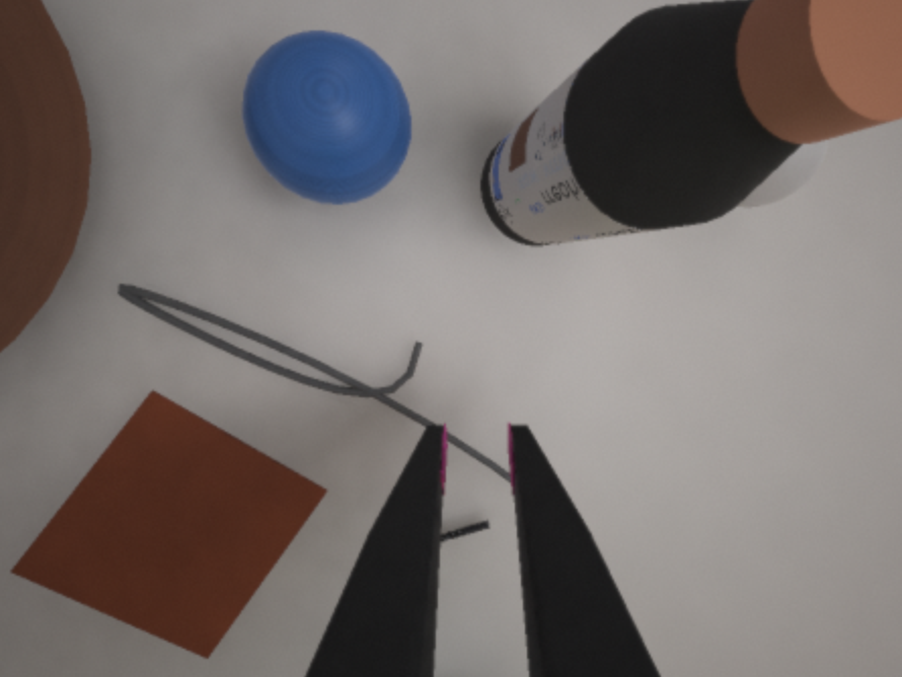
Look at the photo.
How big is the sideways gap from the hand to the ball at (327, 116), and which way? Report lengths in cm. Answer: left: 4.5 cm
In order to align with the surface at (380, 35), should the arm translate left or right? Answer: left
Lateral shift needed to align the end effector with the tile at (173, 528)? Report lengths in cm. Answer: left: 12.1 cm
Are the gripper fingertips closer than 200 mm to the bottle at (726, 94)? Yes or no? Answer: yes
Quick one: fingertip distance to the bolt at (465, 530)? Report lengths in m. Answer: 0.075 m
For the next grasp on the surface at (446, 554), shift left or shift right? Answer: left
